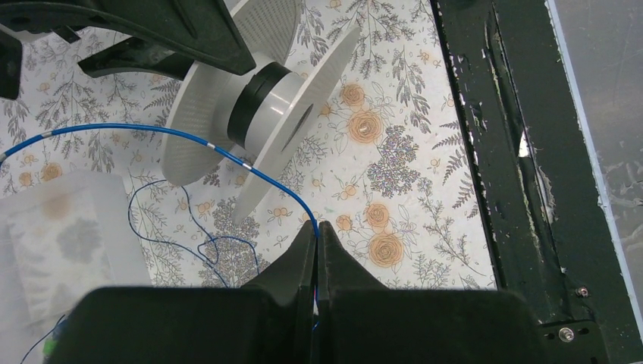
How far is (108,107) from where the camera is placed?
1.400 ft

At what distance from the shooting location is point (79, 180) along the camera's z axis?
39.7 cm

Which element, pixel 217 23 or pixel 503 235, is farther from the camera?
pixel 503 235

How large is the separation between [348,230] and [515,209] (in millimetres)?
191

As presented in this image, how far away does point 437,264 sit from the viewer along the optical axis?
372 mm

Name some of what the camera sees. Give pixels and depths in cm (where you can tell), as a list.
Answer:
- blue cable [152, 129]
- white spool [261, 114]: 24.3 cm
- floral tabletop [395, 152]: 38.6 cm

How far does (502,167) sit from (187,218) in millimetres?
381

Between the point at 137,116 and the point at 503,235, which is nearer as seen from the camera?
the point at 503,235

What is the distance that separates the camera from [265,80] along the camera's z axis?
24.4cm

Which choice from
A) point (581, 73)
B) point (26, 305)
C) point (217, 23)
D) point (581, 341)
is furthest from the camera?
point (26, 305)

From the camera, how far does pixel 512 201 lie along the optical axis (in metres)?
0.368

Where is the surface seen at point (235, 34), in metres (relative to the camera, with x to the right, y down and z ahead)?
(-0.052, -0.090, 0.193)

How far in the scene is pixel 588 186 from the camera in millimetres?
358

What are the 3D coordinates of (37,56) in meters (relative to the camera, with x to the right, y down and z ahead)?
(-0.391, -0.176, 0.442)

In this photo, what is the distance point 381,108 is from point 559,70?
20.6 centimetres

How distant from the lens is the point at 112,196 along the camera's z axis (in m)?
0.391

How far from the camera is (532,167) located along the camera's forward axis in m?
0.368

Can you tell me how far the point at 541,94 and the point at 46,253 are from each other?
642 mm
